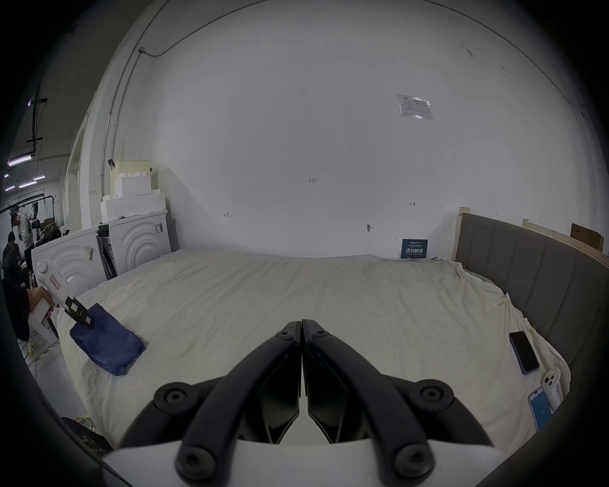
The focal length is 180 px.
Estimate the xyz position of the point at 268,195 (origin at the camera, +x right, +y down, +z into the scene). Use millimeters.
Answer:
(-235, -314, 1123)

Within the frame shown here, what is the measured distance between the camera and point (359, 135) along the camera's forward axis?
906 mm

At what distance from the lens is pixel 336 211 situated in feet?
3.467

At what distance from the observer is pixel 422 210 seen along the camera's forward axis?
0.933 m

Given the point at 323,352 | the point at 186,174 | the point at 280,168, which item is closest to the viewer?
the point at 323,352

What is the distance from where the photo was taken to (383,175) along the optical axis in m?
0.940

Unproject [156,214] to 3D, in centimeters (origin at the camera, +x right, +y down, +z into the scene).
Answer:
(-120.7, -24.0, 113.0)

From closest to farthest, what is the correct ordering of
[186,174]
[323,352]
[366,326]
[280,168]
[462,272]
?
1. [323,352]
2. [366,326]
3. [462,272]
4. [280,168]
5. [186,174]

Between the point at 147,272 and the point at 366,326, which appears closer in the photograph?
the point at 366,326

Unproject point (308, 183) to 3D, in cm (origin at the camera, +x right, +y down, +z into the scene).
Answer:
(2.0, -36.4, 105.0)

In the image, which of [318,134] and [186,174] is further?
[186,174]

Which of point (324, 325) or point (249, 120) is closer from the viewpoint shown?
point (324, 325)

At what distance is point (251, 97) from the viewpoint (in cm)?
95.7

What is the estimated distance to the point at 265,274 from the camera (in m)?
0.842

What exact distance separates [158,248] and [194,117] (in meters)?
1.131

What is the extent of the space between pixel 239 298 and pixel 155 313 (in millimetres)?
335

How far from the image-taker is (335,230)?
3.564ft

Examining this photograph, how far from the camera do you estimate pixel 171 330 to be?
413 millimetres

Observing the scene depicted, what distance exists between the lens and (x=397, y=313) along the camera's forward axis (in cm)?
49.5

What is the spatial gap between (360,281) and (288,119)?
40.70 inches

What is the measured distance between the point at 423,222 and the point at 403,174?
0.318 m

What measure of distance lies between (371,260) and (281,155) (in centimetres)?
83.5

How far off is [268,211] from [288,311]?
763mm
